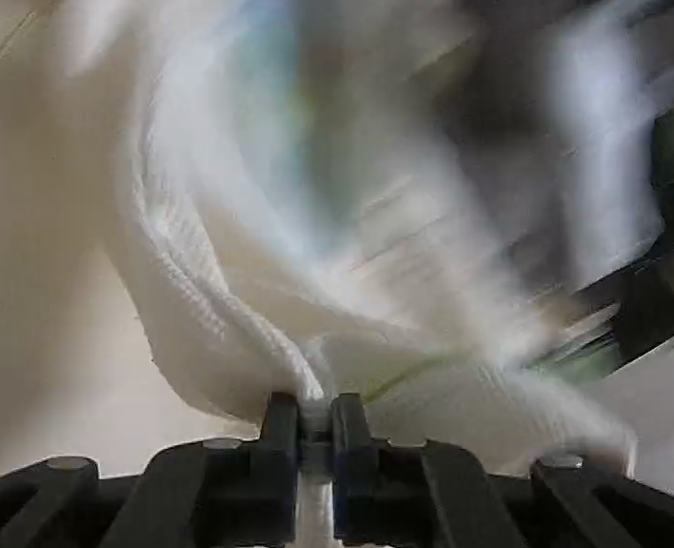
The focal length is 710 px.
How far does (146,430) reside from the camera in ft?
0.854

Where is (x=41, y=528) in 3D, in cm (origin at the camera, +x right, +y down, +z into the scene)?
(-3.4, 3.0, 7.5)

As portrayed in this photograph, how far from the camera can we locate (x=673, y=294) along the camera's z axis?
156.9 cm

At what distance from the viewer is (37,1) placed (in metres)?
0.301

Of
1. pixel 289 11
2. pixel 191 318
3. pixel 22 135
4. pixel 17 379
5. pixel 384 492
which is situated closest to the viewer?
pixel 384 492

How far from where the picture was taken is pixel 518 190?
0.520 meters

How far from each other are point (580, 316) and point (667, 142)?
1.002m

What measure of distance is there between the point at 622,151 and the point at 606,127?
0.266 feet

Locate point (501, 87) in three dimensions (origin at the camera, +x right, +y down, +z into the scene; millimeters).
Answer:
(128, -144, 532)

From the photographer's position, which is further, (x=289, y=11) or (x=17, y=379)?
(x=289, y=11)

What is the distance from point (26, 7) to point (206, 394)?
23.4 cm

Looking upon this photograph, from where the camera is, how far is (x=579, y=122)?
0.511 metres

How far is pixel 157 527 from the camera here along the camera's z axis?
0.077 m

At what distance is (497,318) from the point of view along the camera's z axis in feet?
1.792

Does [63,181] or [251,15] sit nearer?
[63,181]

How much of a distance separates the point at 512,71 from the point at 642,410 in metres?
2.768

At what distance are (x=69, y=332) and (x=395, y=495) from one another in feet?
0.593

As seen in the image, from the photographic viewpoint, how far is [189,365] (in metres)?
0.148

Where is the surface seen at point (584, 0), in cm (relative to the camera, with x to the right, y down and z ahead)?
(45.8, -49.5, 118.7)

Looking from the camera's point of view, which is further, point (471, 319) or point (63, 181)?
point (471, 319)

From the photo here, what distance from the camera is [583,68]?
1.906 ft

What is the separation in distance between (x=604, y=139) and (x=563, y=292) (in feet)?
0.436

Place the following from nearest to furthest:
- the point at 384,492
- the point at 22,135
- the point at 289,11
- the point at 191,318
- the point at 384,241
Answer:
1. the point at 384,492
2. the point at 191,318
3. the point at 22,135
4. the point at 384,241
5. the point at 289,11
